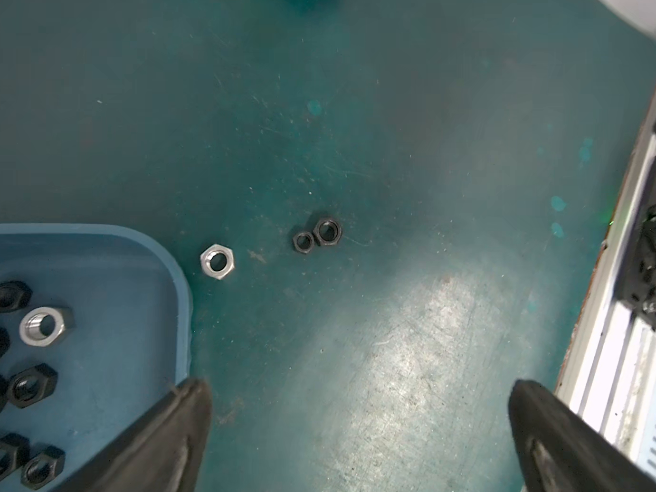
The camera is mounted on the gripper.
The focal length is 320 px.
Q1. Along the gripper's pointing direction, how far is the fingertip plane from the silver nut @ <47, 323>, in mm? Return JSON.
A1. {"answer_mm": 100}

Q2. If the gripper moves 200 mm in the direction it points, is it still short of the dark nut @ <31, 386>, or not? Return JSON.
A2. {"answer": false}

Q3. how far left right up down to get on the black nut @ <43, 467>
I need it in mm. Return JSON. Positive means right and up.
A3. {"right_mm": -200, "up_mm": -134}

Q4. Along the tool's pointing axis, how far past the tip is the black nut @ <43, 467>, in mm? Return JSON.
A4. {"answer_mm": 51}

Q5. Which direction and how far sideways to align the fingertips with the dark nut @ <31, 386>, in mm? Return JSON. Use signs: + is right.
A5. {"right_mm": -214}

